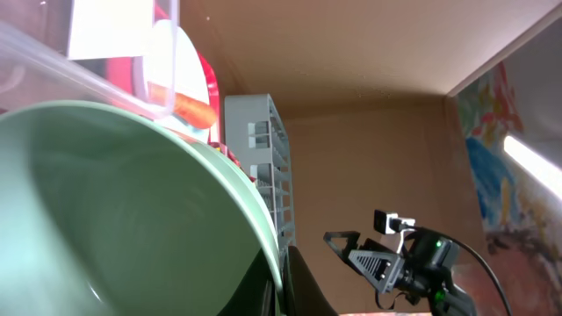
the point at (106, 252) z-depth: 13.3 cm
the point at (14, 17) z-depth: 18.6 cm
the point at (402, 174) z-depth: 110.7 cm
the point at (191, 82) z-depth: 44.5 cm
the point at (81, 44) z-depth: 20.0 cm
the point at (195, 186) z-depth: 12.4 cm
